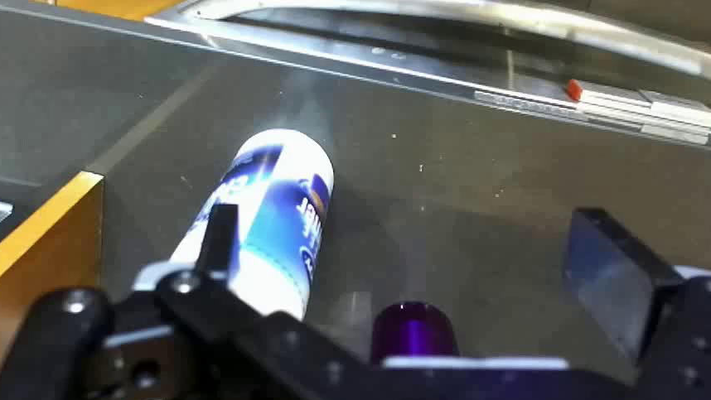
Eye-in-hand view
* **farther from camera (the blue container @ (x=293, y=198) vs point (x=568, y=209)):** point (x=568, y=209)
* **the blue container @ (x=293, y=198) to point (x=568, y=209) straight line (cm):** 21.1
* **closer one (point (x=490, y=50), point (x=282, y=111)):** point (x=282, y=111)
* **depth reading for point (x=610, y=155) (cm):** 43.5
* **point (x=89, y=210) depth (cm):** 45.8
* **estimated depth of point (x=508, y=297) (cm):** 49.2
